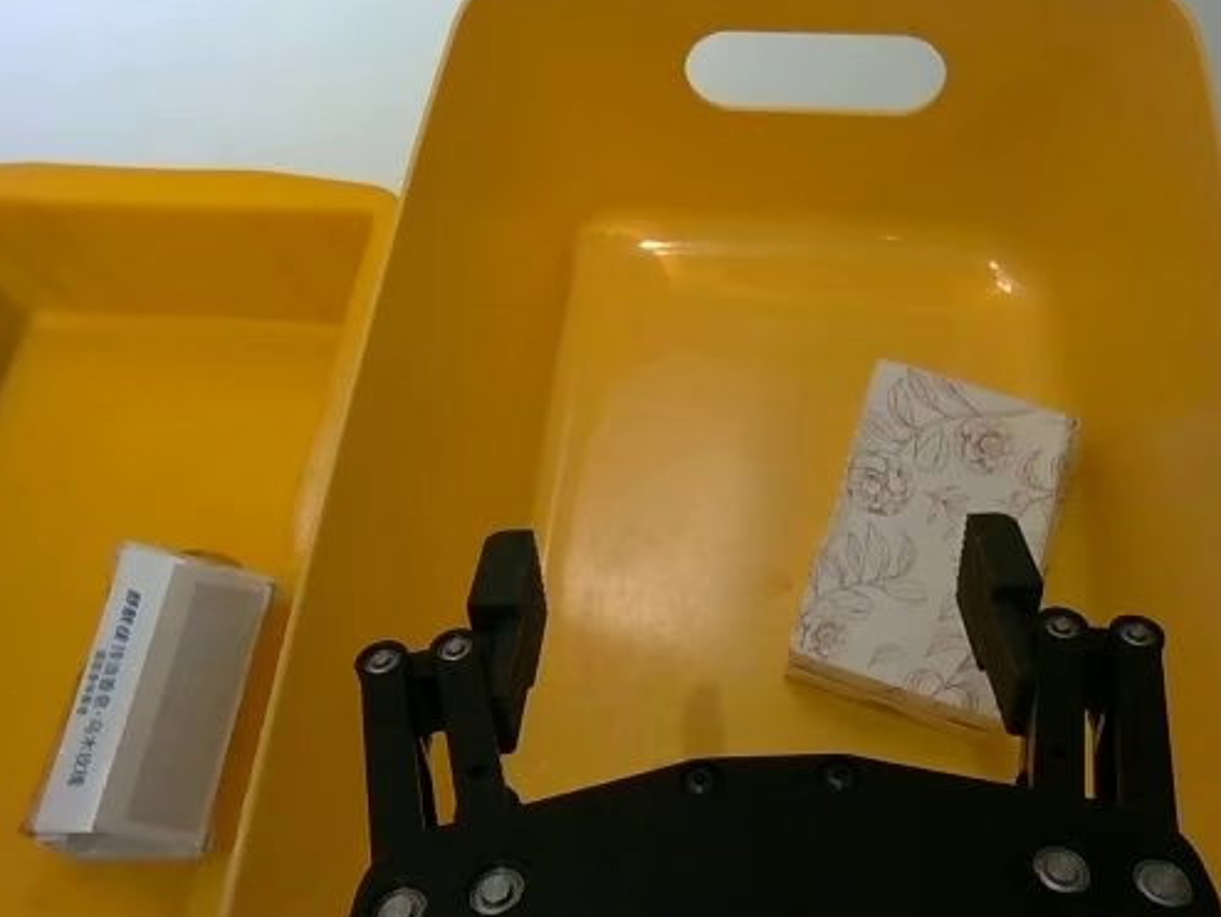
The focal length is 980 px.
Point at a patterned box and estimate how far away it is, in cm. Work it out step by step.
Location: (940, 530)
Opposite edges: (889, 699), (985, 389)
Apparent size = sqrt((985 - 889)^2 + (699 - 389)^2) = 325 px
True size: about 10.1 cm
Distance = focal length * true size / apparent size = 980 * 10.1 / 325 = 30.5 cm
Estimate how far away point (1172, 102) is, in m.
0.25
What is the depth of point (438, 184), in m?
0.26
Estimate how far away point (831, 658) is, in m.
0.28
